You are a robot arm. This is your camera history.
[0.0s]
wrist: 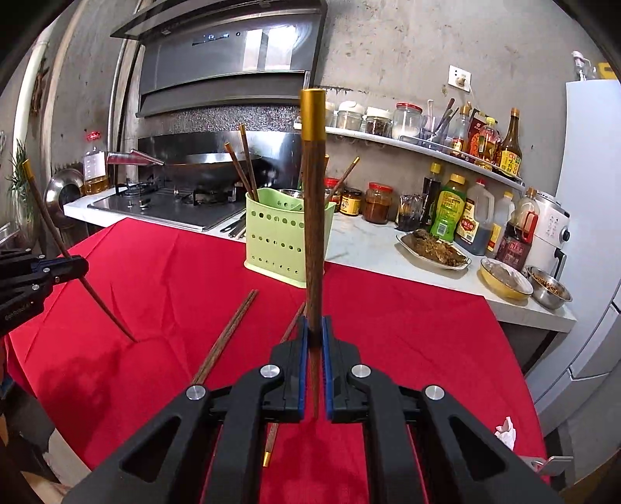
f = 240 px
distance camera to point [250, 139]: 81.2cm.
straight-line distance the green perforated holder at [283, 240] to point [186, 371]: 23.9cm.
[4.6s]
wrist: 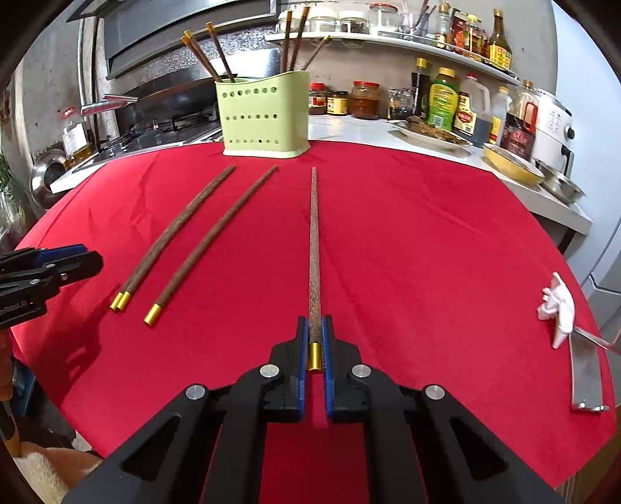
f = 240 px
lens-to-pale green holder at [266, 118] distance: 29.5cm.
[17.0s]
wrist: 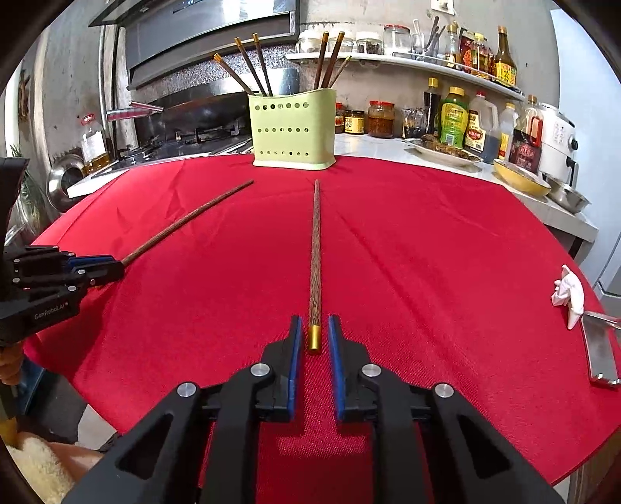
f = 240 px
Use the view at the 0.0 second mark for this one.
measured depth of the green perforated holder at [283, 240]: 37.4cm.
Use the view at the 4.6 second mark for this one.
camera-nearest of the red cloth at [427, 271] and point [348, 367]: Point [348, 367].
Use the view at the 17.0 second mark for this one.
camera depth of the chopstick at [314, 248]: 19.0cm.
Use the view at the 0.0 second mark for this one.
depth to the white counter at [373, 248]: 59.2cm.
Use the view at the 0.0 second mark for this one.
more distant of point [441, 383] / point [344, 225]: Point [344, 225].
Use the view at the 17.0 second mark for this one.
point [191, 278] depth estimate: 16.7cm.
